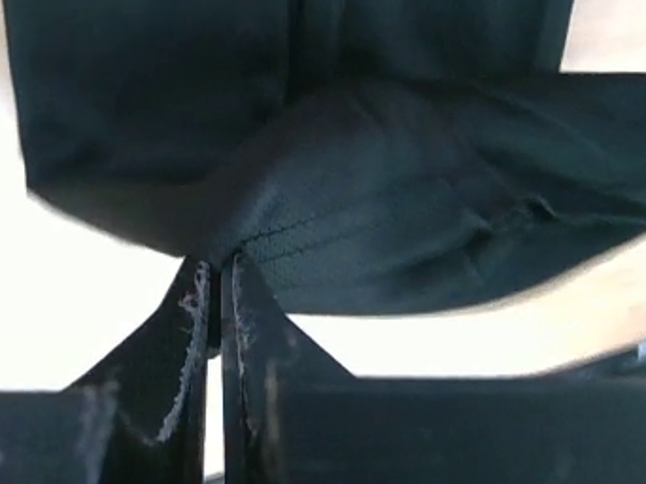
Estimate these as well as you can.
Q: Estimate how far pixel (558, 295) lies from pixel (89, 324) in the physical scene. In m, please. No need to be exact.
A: ~0.24 m
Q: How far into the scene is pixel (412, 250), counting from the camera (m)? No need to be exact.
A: ~0.18 m
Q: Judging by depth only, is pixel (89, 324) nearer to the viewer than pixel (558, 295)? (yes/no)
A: Yes
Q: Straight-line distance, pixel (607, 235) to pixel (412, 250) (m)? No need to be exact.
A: ~0.08 m
